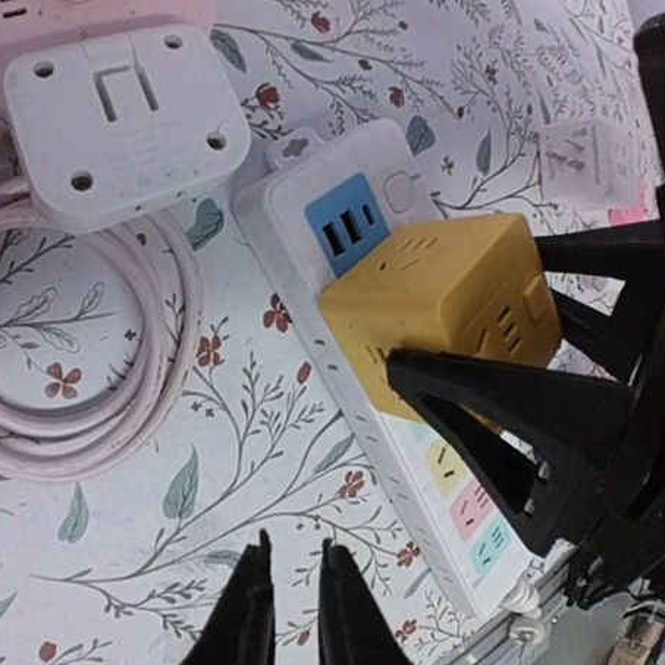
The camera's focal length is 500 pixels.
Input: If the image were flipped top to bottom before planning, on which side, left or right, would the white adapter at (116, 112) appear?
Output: Left.
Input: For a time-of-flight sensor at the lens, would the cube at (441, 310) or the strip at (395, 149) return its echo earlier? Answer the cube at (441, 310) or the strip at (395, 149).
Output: The cube.
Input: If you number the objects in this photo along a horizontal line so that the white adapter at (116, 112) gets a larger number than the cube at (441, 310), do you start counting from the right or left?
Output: Right.
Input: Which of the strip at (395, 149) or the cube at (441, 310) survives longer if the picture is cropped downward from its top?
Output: The cube.
